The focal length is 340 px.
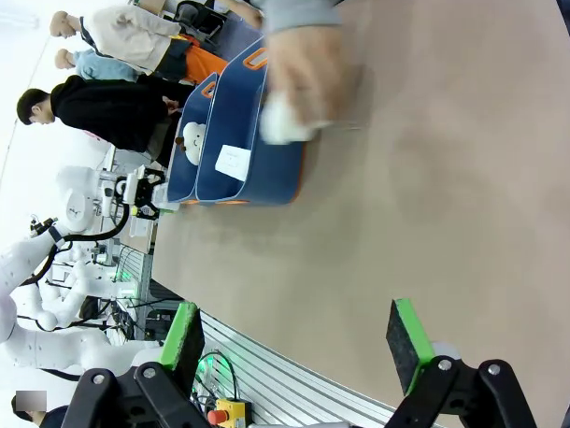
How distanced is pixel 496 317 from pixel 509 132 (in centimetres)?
17.3

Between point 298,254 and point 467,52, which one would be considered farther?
point 298,254

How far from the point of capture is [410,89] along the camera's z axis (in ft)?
1.233

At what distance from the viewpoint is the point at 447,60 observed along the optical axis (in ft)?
1.100

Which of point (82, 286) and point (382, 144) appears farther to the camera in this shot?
point (82, 286)

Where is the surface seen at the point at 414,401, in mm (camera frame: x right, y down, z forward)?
(38, 55, 83)

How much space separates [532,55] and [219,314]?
67.4 cm

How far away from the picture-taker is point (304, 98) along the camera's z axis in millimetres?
363

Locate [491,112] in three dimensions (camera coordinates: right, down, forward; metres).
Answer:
(0.208, -0.102, 0.285)

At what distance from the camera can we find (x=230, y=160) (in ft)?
1.800

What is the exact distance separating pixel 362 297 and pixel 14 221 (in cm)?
477.1

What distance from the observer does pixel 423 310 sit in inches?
12.39

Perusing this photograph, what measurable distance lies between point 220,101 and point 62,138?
4307 millimetres

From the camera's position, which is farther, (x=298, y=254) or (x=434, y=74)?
(x=298, y=254)

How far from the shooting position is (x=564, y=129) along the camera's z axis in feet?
0.717

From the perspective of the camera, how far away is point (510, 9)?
0.264 metres

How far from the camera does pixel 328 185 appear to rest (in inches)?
18.58

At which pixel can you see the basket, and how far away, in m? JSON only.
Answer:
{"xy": [264, 175], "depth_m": 0.481}
